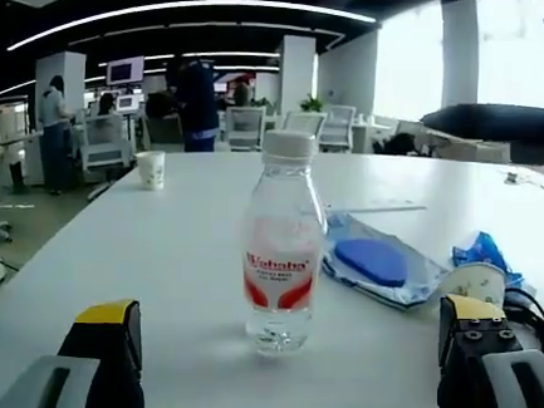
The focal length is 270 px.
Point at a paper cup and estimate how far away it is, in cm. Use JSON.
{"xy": [148, 162], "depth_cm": 55.3}
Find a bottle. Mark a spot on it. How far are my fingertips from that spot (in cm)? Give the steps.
Where the fingertips would meet: pixel (275, 292), depth ~ 12.4 cm
Bottle: pixel (285, 222), depth ~ 15.4 cm
Forward = object depth - fingertip depth = 15.4 - 12.4 = 3.0 cm
Right of the fingertips ~ 0.6 cm
Down from the fingertips ~ -3.2 cm
Distance = sqrt(forward**2 + right**2 + down**2) = sqrt(3.0**2 + 0.6**2 + (-3.2)**2) = 4.4 cm
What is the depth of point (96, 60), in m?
4.38
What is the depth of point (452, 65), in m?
2.46
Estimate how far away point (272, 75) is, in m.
5.25
